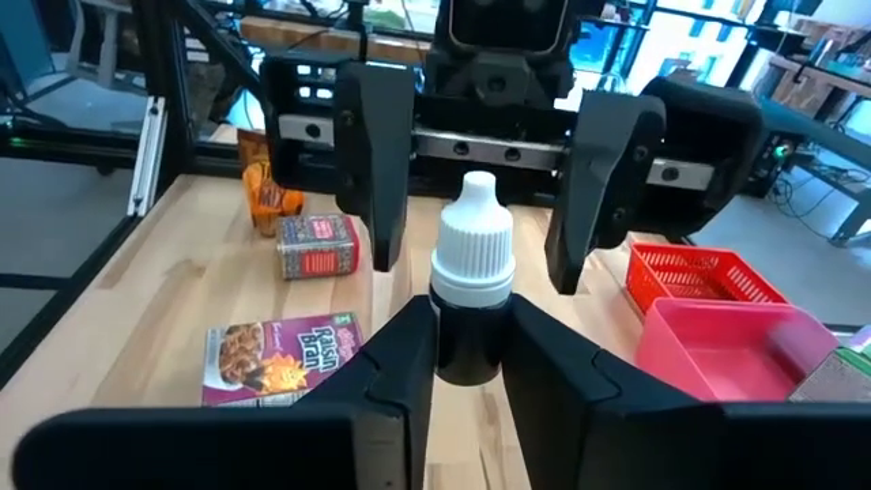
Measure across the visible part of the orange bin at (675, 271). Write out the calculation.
Actual size ≈ 16.0 cm
Edges: (626, 279), (752, 270)
Size in pixels = sqrt((752 - 626)^2 + (279 - 270)^2) = 126 px
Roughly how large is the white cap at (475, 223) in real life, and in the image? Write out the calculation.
Actual size ≈ 2.7 cm
Edges: (471, 307), (478, 172)
Size in pixels = sqrt((478 - 471)^2 + (307 - 172)^2) = 135 px
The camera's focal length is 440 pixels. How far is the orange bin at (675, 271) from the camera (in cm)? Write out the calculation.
Depth = focal length * actual size / size in pixels = 440 * 16.0 / 126 = 55.9 cm
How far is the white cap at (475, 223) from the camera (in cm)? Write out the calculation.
Depth = focal length * actual size / size in pixels = 440 * 2.7 / 135 = 8.8 cm
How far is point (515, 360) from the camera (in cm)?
8.9
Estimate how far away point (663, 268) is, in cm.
56.6
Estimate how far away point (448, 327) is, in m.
0.093
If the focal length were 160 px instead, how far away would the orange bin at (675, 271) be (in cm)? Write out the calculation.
Depth = focal length * actual size / size in pixels = 160 * 16.0 / 126 = 20.3 cm
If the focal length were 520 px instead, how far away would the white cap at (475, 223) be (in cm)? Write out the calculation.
Depth = focal length * actual size / size in pixels = 520 * 2.7 / 135 = 10.4 cm
